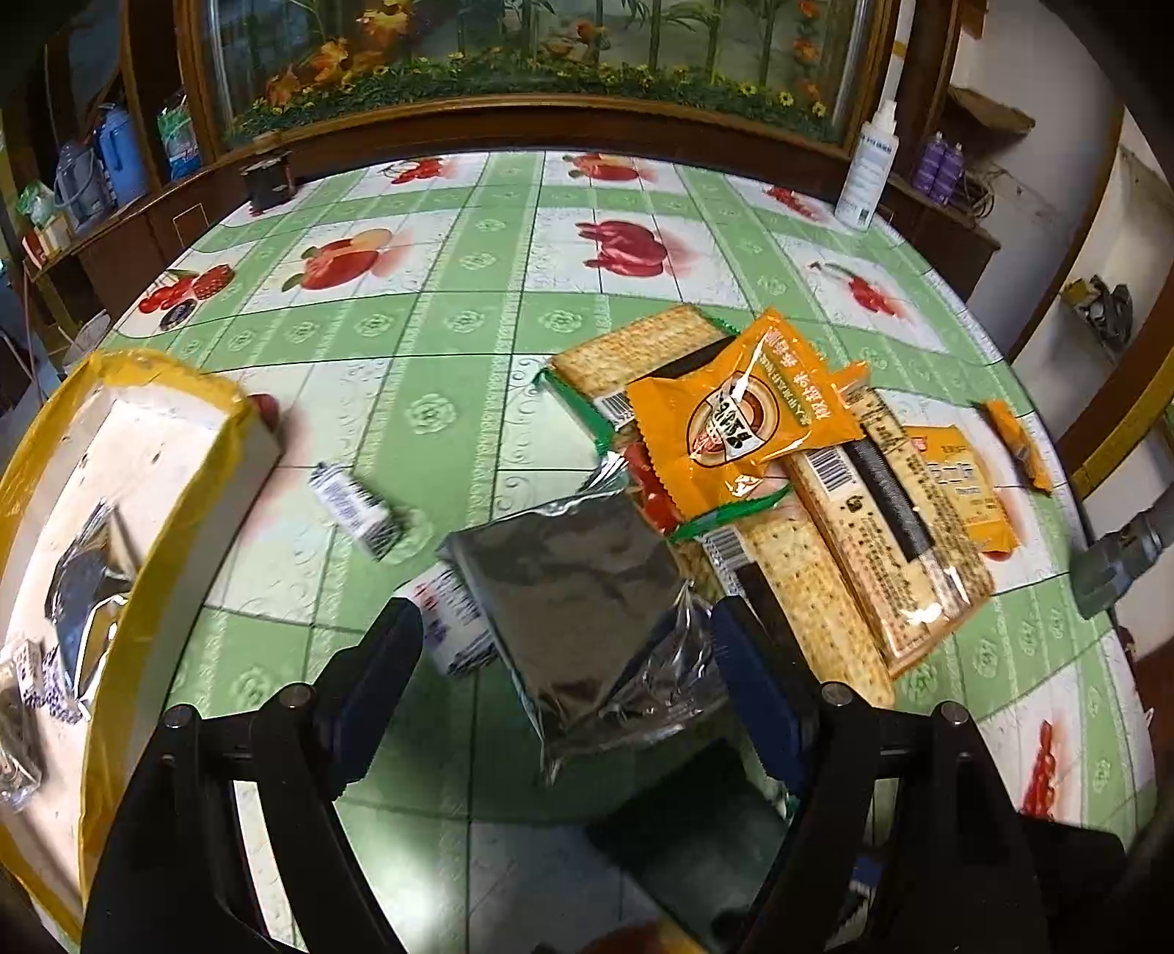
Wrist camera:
- width of the silver foil packet at (x=601, y=630): 5.5 centimeters
- distance from camera to the silver foil packet at (x=601, y=630): 11.6 centimeters
